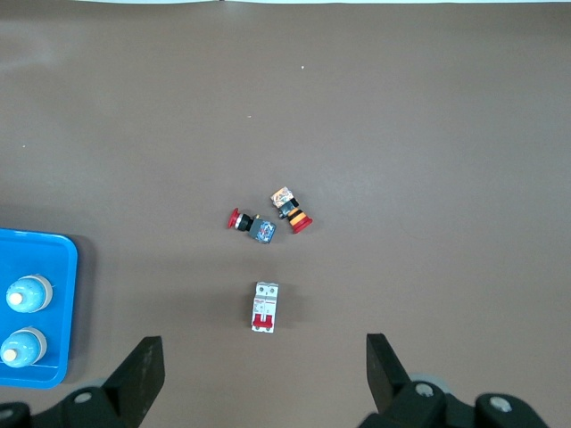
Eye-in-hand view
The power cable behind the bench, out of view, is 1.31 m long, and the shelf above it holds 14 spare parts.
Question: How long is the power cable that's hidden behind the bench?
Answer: The power cable behind the bench is 1.31 m long.

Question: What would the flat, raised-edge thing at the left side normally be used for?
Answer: It's a tray, normally used for holding or carrying things.

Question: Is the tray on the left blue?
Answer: Yes, it's blue.

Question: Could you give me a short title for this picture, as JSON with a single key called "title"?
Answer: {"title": "Small items scattered on a plain surface beneath a gripper"}

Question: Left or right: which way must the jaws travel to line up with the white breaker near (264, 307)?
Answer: left

